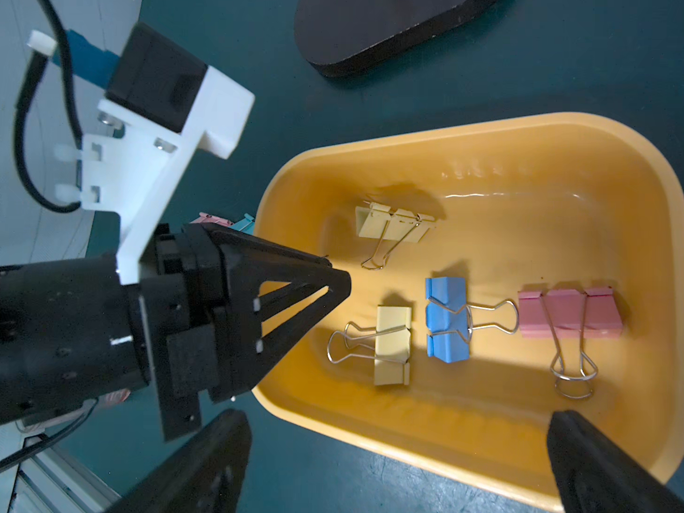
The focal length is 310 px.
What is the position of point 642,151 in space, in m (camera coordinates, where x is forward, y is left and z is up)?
(0.115, -0.128, 0.042)

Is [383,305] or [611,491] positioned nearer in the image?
[611,491]

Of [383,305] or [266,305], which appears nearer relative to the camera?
[266,305]

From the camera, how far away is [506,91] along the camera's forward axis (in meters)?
0.223

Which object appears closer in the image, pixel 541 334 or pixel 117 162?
pixel 117 162

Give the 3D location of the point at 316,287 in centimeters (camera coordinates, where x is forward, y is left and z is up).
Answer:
(19.0, 1.3, -1.7)

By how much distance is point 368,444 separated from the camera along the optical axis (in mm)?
168

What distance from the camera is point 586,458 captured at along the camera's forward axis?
0.072 m

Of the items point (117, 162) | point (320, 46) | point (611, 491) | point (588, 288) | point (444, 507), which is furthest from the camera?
point (320, 46)

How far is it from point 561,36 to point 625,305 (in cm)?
18.4

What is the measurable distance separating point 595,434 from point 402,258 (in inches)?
7.09

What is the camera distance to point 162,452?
375 mm

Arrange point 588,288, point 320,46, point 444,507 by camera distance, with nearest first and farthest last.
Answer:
point 588,288 → point 444,507 → point 320,46

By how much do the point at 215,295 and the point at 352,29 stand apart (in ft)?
0.869

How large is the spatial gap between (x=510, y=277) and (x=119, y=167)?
0.220 m

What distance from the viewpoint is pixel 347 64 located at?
0.974ft

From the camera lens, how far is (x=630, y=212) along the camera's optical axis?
0.145 m

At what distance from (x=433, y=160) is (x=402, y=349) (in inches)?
5.03

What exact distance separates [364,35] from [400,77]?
4.9 centimetres

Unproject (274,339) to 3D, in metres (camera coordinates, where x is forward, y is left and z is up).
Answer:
(0.168, 0.033, -0.039)

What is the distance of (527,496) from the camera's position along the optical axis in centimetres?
12.5

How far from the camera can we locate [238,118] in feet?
0.494

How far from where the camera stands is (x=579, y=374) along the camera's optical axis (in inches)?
6.69
